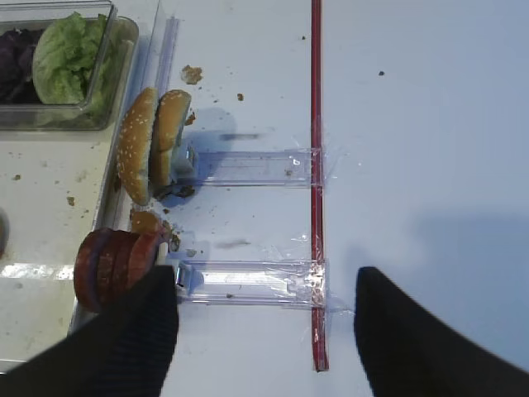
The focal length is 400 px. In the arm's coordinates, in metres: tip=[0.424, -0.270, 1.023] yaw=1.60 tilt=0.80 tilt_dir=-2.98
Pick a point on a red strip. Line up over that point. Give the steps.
Red strip: at (314, 165)
Where the gripper would land: (302, 337)
Error right in the picture ≈ 0.017 m
Error up in the picture ≈ 0.153 m
Picture right, in the arm's axes = (cos(yaw), sin(yaw)) = (cos(1.60), sin(1.60)) = (-0.029, 1.000)
Picture up, in the arm's axes = (-sin(yaw), cos(yaw)) = (-1.000, -0.029)
Move = error right × picture right + error up × picture up = 0.017 × (-0.029, 1.000) + 0.153 × (-1.000, -0.029) = (-0.153, 0.013) m
Target = tip + move = (0.424, -0.270) + (-0.153, 0.013) = (0.271, -0.257) m
Length of the move = √((-0.153)² + 0.013²) = 0.154 m
Lined up before the move (within 0.02 m)? 0.154 ≥ 0.02, so no
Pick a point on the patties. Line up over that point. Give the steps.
Patties: at (111, 266)
Where the gripper would land: (302, 337)
Error right in the picture ≈ -0.134 m
Error up in the picture ≈ 0.047 m
Picture right, in the arm's axes = (cos(yaw), sin(yaw)) = (cos(1.60), sin(1.60)) = (-0.029, 1.000)
Picture up, in the arm's axes = (-sin(yaw), cos(yaw)) = (-1.000, -0.029)
Move = error right × picture right + error up × picture up = -0.134 × (-0.029, 1.000) + 0.047 × (-1.000, -0.029) = (-0.043, -0.135) m
Target = tip + move = (0.424, -0.270) + (-0.043, -0.135) = (0.381, -0.405) m
Length of the move = √((-0.043)² + (-0.135)²) = 0.142 m
Lined up before the move (within 0.02 m)? 0.142 ≥ 0.02, so no
